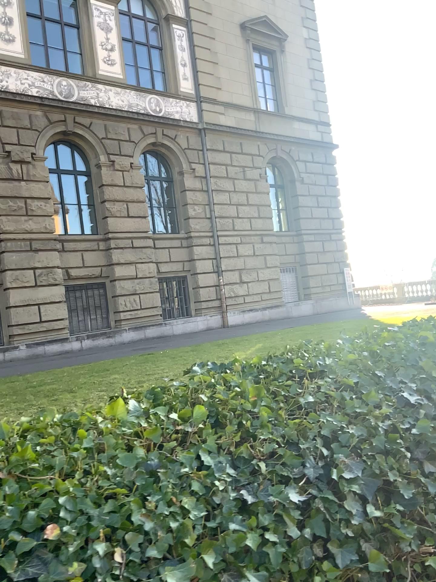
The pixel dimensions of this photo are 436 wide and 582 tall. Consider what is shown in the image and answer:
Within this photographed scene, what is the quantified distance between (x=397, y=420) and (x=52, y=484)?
42.6 inches

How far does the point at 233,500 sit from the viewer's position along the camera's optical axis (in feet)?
3.86

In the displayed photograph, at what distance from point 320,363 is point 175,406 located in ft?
2.28

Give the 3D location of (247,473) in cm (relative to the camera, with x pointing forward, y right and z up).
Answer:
(127, 8, -50)

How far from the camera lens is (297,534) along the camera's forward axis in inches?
44.4

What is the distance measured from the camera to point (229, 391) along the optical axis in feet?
5.38

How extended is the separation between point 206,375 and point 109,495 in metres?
0.78

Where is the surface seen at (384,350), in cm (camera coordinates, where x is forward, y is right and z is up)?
(215, 74, -29)

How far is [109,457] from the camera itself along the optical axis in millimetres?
1211

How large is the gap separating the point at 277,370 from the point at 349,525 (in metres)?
0.70

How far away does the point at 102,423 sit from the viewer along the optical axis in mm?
1391

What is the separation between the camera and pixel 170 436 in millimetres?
1367

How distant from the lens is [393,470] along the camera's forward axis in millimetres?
1416

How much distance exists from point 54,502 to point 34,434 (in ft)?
0.98

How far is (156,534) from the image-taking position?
1021 mm

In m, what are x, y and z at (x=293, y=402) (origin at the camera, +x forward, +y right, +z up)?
(1.61, 0.25, -0.39)

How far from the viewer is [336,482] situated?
51.9 inches
